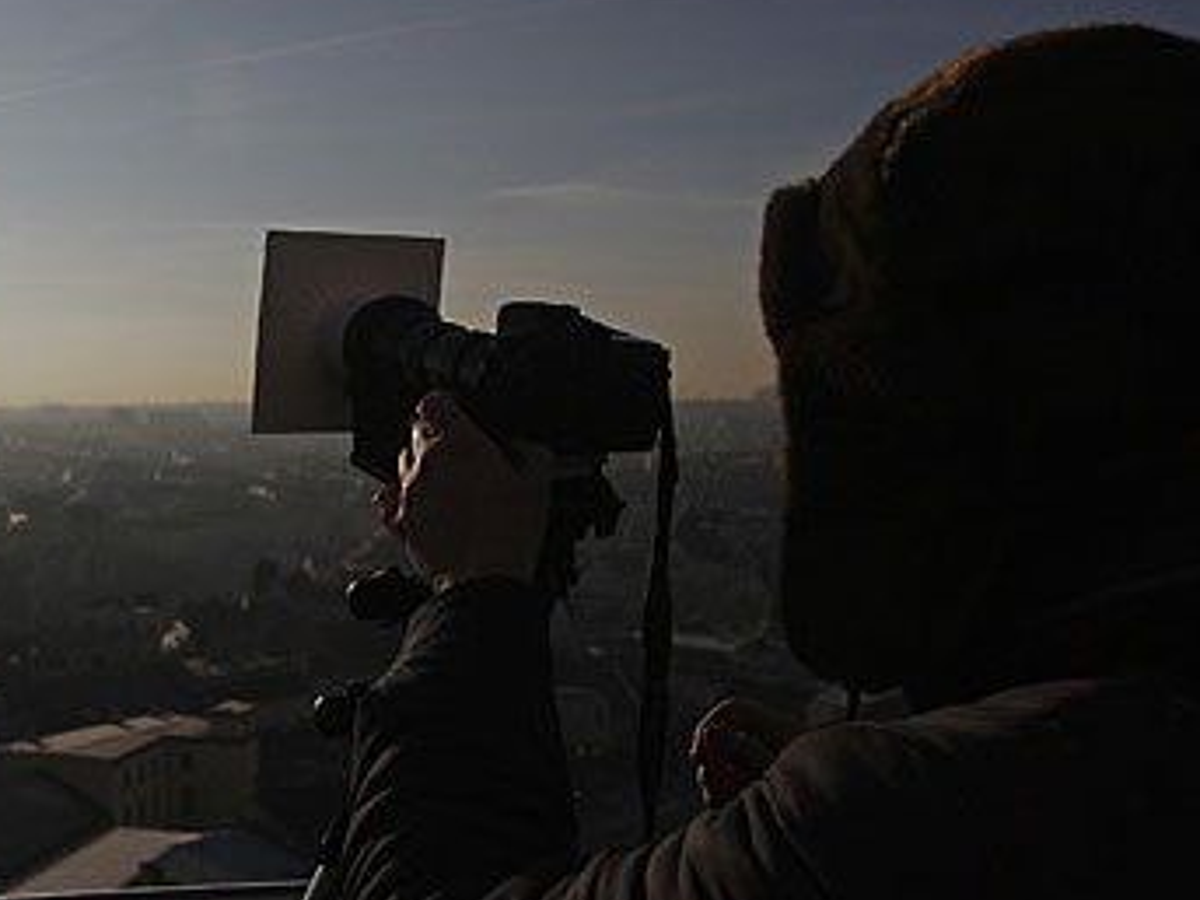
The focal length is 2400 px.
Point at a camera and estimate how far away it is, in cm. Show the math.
Pixel: (502, 379)
Edge pixels: (344, 365), (666, 393)
Apparent size = sqrt((666 - 344)^2 + (393 - 365)^2) = 323 px
Real size ≈ 19.0 cm
Depth = focal length * real size / apparent size = 2400 * 19.0 / 323 = 141.2 cm
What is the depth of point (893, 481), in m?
1.35
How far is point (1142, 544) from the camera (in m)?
1.33
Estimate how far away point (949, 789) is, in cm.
131.1
